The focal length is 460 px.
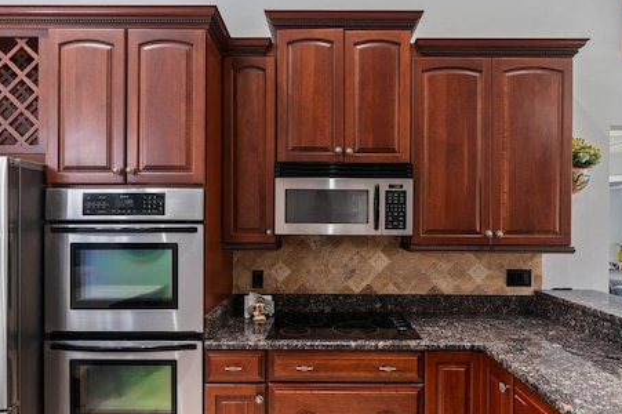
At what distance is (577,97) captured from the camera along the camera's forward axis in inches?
112

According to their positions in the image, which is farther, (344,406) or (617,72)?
(617,72)

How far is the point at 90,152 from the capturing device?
7.31 ft

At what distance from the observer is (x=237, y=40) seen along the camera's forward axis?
2.49 m

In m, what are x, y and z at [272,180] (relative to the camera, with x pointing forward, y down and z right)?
(2.49, -0.14, -0.21)

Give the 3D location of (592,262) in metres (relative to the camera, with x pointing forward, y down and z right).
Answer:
(2.85, 0.36, 1.79)

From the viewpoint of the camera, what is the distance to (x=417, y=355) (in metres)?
2.14

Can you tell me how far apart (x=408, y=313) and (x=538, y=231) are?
2.91 feet

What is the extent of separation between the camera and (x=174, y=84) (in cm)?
221

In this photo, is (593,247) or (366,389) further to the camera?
(593,247)

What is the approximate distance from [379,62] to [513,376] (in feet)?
5.38

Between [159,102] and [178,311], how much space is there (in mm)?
983

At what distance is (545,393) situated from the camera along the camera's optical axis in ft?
4.79

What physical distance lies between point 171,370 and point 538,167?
214 centimetres

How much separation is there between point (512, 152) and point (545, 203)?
1.08 feet

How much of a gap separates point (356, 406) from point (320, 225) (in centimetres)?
90

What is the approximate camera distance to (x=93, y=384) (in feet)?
7.13

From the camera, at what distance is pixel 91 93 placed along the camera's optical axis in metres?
2.23

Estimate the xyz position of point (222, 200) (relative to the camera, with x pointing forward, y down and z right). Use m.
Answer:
(2.51, -0.03, -0.47)

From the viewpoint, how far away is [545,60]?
245 centimetres

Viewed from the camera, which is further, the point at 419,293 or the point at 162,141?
the point at 419,293
